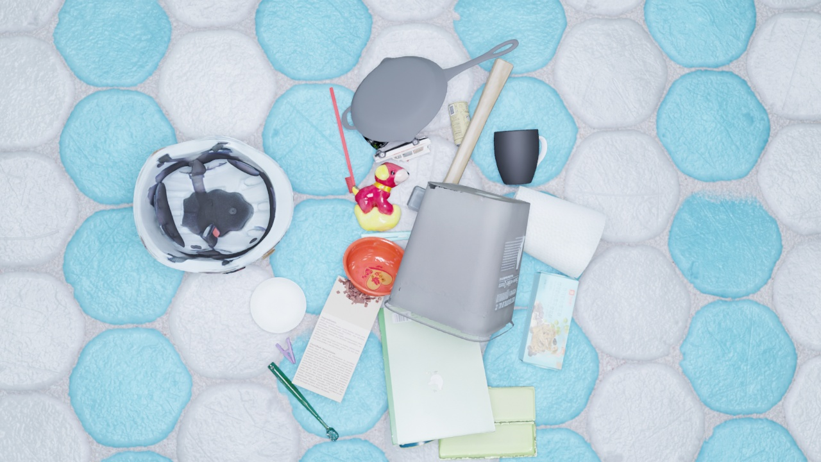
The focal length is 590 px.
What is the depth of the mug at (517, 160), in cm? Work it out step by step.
Opposite edges: (519, 129), (519, 185)
Real span: about 10.7 cm
Span in the image = 185 - 129 = 56 px
Depth = focal length * real span / span in the image = 590 * 10.7 / 56 = 112.7 cm
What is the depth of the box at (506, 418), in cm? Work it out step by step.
Opposite edges: (438, 441), (536, 441)
Real span: about 18.4 cm
Span in the image = 536 - 438 = 98 px
Depth = focal length * real span / span in the image = 590 * 18.4 / 98 = 110.8 cm
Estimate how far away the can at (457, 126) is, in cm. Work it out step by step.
Opposite edges: (452, 102), (460, 144)
Real span: about 8.2 cm
Span in the image = sqrt((460 - 452)^2 + (144 - 102)^2) = 43 px
Depth = focal length * real span / span in the image = 590 * 8.2 / 43 = 112.5 cm
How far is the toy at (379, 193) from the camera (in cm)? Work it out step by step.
Opposite edges: (382, 163), (382, 231)
Real span: about 13.0 cm
Span in the image = 231 - 163 = 68 px
Depth = focal length * real span / span in the image = 590 * 13.0 / 68 = 112.8 cm
